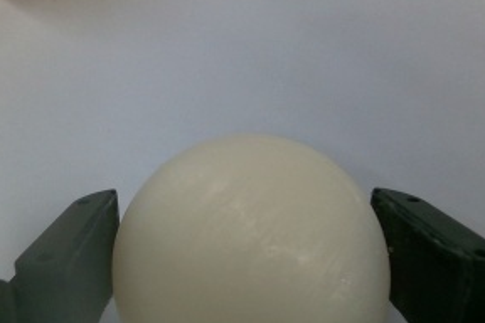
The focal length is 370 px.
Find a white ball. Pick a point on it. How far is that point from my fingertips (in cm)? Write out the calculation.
Where the fingertips would meet: at (240, 211), depth ~ 11.2 cm
White ball: at (250, 258), depth ~ 6.7 cm
Forward = object depth - fingertip depth = 6.7 - 11.2 = -4.5 cm
Right of the fingertips ~ -0.2 cm
Down from the fingertips ~ 0.6 cm
Distance = sqrt(forward**2 + right**2 + down**2) = sqrt((-4.5)**2 + (-0.2)**2 + 0.6**2) = 4.5 cm
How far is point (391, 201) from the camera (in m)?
0.087
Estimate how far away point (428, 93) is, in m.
0.127
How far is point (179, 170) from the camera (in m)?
0.076
